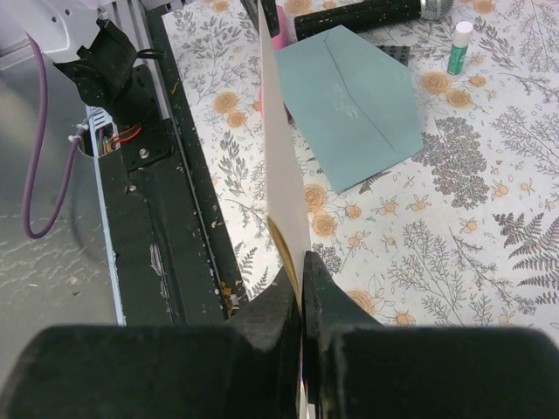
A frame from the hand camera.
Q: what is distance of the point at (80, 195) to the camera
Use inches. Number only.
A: 22.3
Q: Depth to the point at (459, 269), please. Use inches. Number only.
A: 15.7
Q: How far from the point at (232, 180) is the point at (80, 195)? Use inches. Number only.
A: 9.1
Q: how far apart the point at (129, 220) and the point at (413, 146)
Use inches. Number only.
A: 15.3
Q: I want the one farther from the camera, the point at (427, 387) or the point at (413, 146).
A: point at (413, 146)
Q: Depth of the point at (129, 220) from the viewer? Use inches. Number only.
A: 20.7
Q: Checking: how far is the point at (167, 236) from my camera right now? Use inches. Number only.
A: 19.8
